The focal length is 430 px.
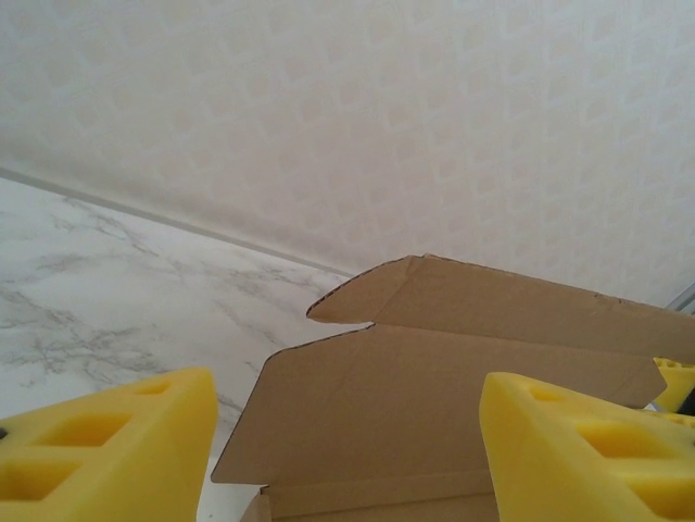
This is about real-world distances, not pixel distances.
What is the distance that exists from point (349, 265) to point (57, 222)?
0.37m

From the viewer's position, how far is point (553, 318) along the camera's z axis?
0.24 metres

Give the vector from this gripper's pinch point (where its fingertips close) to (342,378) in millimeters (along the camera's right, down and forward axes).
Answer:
(-3, 34, 131)

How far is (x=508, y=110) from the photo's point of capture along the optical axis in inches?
20.05

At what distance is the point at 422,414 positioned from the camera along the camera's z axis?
278mm

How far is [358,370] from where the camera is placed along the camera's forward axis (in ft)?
0.74

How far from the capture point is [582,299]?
0.23m

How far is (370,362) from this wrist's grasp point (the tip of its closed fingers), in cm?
13.1

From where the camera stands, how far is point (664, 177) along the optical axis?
59.6cm

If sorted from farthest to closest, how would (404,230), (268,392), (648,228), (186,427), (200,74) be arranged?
1. (648,228)
2. (404,230)
3. (200,74)
4. (268,392)
5. (186,427)

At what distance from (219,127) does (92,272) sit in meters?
0.21

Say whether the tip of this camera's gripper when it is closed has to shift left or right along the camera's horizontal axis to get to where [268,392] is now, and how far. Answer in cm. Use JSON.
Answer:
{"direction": "left", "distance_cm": 4.0}

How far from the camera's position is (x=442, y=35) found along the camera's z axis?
1.473 feet

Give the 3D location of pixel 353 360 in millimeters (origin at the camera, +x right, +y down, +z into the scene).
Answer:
(4, 52, 218)

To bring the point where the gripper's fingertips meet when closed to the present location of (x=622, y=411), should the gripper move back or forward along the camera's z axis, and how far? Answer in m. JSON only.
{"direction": "back", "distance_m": 0.023}

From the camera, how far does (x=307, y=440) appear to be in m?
0.26

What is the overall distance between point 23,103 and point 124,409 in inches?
20.78

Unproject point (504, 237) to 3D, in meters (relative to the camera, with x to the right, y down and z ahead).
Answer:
(0.237, -0.032, 0.636)

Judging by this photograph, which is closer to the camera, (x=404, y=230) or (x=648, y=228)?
(x=404, y=230)

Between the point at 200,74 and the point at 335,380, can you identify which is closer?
the point at 335,380

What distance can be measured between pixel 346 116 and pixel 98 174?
0.31m

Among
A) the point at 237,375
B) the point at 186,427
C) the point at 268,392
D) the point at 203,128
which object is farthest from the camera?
the point at 203,128

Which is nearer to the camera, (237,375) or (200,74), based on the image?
(237,375)

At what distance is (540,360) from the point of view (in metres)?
0.28

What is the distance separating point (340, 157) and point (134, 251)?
0.26 meters

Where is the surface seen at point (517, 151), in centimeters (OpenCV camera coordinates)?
(22.1, -13.8, 54.6)

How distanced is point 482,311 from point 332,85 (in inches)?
13.63
